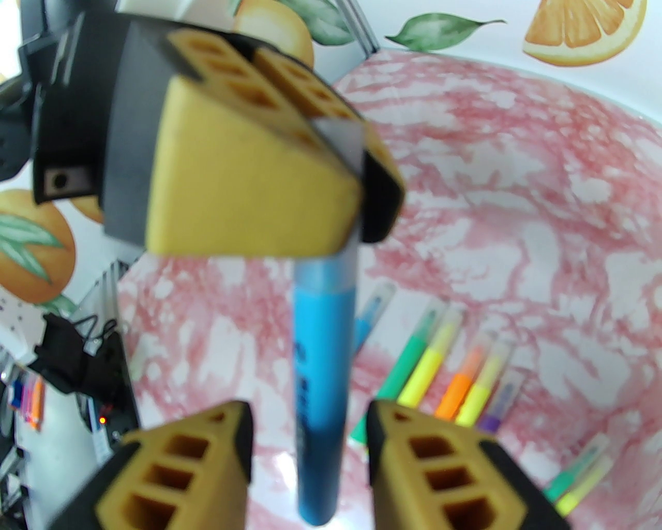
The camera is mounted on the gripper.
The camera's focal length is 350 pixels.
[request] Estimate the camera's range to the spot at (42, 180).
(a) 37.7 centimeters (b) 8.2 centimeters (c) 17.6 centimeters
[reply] b
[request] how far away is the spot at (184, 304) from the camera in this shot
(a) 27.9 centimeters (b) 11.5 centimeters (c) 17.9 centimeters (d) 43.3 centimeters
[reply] d
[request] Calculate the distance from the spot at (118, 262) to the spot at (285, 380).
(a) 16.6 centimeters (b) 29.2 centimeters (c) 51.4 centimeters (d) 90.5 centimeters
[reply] c
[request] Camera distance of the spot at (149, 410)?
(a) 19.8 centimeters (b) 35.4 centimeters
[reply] b
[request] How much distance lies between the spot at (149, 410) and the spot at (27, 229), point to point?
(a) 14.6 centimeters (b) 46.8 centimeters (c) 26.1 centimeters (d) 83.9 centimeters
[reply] b
